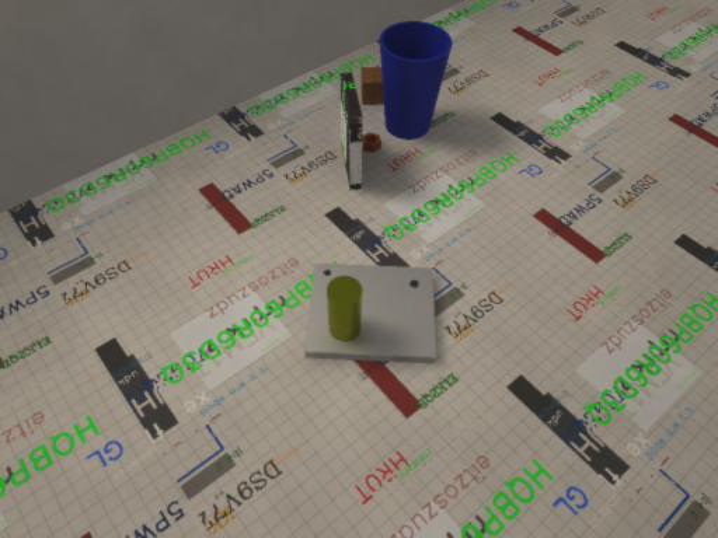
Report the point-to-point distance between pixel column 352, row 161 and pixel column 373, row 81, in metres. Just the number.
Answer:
0.141
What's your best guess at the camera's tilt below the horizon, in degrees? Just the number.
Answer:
53
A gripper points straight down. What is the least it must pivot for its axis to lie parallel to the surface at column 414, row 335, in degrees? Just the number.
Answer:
90
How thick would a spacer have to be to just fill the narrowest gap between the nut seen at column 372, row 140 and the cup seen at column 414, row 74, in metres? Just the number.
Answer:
0.018
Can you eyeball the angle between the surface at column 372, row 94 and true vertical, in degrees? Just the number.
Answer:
0
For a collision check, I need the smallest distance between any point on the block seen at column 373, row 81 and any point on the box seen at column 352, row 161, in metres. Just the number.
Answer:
0.069
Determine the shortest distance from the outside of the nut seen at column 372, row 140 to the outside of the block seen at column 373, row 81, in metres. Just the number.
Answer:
0.059
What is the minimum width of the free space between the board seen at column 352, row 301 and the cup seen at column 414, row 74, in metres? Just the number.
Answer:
0.180
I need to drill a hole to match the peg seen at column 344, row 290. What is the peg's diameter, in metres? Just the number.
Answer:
0.027
